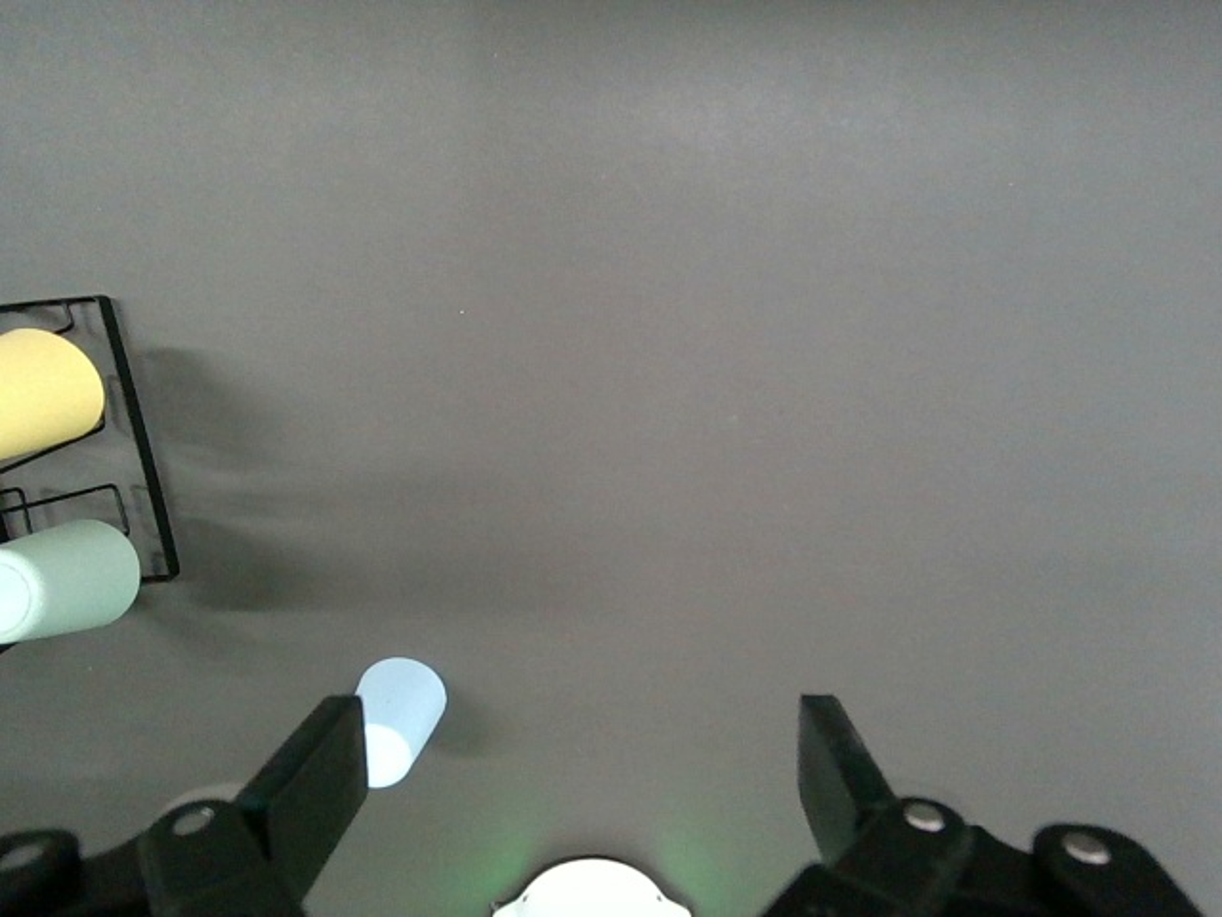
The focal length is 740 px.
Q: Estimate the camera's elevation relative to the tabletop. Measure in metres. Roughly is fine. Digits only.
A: 0.56
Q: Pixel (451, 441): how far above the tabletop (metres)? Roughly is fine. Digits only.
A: 0.00
